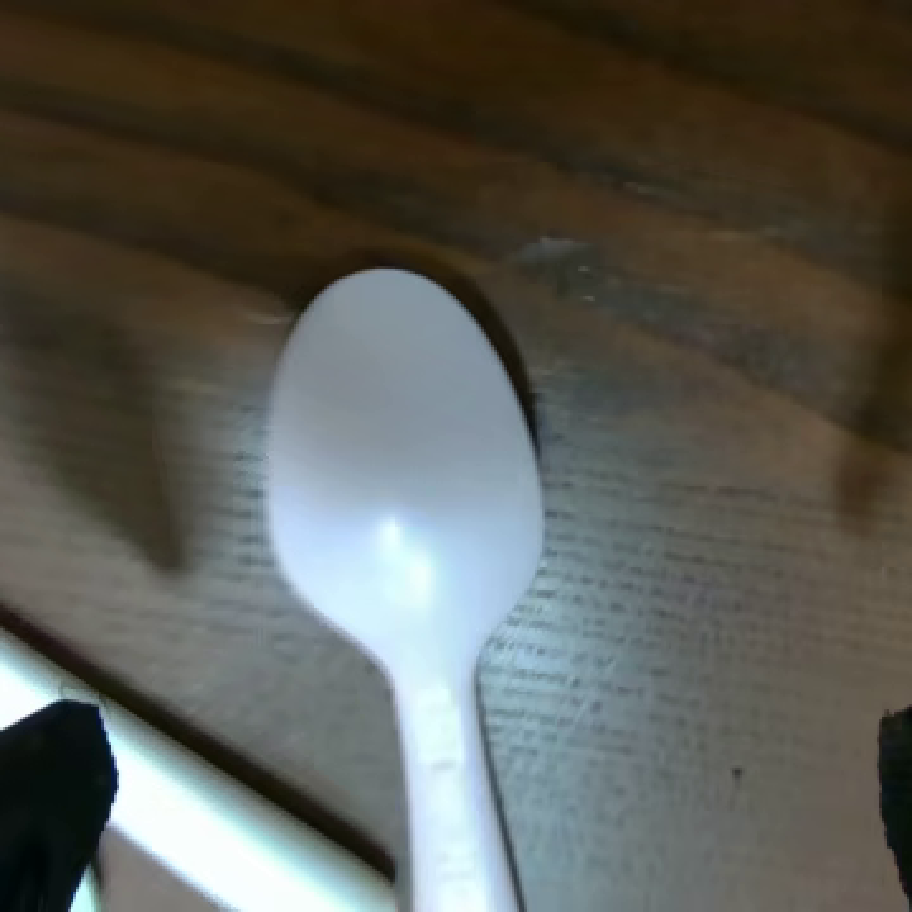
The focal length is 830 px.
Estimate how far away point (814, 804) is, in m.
0.139
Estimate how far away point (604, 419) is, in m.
0.103
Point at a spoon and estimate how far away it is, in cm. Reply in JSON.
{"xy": [406, 505], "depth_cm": 9.9}
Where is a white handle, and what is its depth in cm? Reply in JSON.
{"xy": [457, 834], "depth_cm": 13.7}
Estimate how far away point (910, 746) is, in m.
0.085
